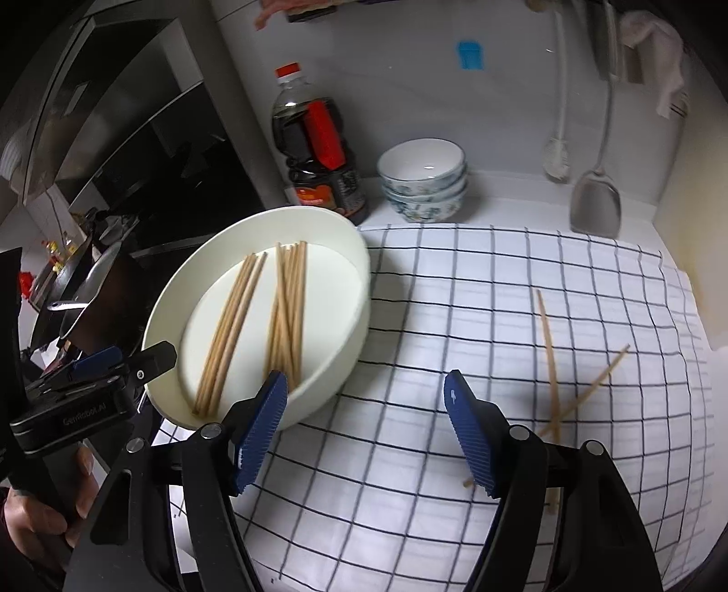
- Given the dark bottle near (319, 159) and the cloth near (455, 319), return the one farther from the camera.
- the dark bottle
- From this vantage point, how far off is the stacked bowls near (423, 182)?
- about 29.7 centimeters
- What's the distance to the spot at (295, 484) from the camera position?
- about 21.7 centimeters
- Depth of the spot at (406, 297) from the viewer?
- about 31.7 centimeters
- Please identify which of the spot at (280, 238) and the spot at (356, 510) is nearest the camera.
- the spot at (356, 510)
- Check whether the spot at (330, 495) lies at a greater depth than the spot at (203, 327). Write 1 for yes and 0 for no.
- 0
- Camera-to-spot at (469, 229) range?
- about 33.5 centimeters
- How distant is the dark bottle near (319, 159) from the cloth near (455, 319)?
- about 26.8 centimeters
